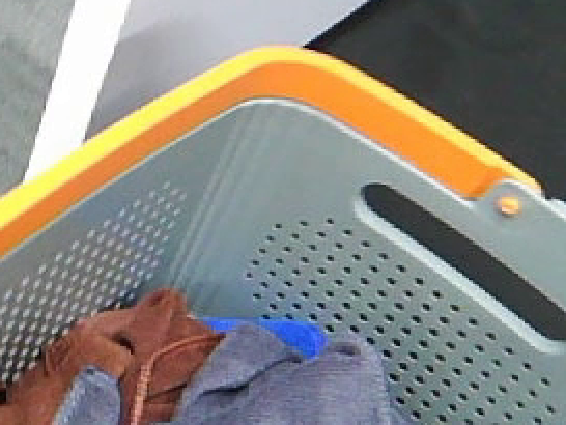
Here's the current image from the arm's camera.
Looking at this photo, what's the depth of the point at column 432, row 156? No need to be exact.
19 in

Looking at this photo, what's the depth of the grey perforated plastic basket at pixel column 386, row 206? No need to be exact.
21 in

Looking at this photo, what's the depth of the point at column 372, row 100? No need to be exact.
19 in

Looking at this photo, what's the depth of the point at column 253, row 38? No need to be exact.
26 in

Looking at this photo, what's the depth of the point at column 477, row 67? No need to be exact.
35 in

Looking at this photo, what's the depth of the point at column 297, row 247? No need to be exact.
21 in

